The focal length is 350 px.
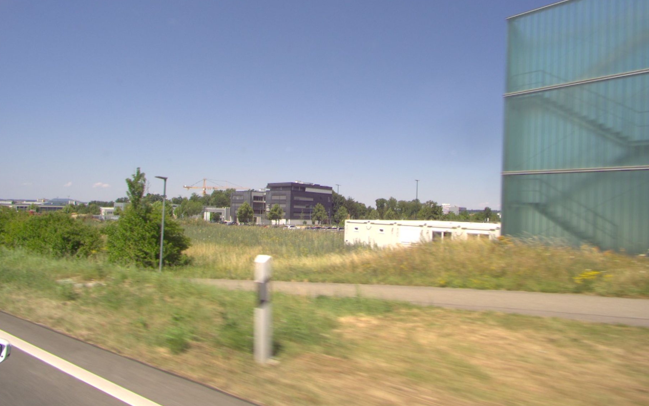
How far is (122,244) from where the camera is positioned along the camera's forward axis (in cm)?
2087

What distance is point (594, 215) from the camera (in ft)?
45.5

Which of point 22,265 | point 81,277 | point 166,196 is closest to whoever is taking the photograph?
point 81,277

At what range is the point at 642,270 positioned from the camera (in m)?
10.2

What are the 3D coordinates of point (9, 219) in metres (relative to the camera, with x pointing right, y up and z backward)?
(-27.91, -1.37, -30.95)

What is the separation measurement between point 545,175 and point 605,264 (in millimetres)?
4833

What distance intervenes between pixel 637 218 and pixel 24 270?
19.4 meters

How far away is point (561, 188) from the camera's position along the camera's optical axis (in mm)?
14598

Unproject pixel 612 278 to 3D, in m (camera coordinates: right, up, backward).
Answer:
(7.78, -1.96, -9.54)

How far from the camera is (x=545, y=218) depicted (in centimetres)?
1492

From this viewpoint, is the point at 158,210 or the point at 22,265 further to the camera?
the point at 158,210

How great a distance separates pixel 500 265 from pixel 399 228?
67.5 ft

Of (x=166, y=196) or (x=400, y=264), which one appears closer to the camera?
(x=400, y=264)

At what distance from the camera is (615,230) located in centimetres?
1342

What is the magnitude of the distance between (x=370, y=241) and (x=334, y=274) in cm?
2050

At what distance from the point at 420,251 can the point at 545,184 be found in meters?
5.95

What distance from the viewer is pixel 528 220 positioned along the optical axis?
50.3 feet

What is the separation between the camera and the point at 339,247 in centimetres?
3093

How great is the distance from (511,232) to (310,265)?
9.39m

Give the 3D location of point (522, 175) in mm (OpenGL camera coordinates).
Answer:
(8704, 1178, -15550)

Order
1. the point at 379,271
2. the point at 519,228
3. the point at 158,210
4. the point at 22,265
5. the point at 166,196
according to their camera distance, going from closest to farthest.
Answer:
the point at 22,265, the point at 379,271, the point at 519,228, the point at 166,196, the point at 158,210

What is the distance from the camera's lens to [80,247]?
2683cm
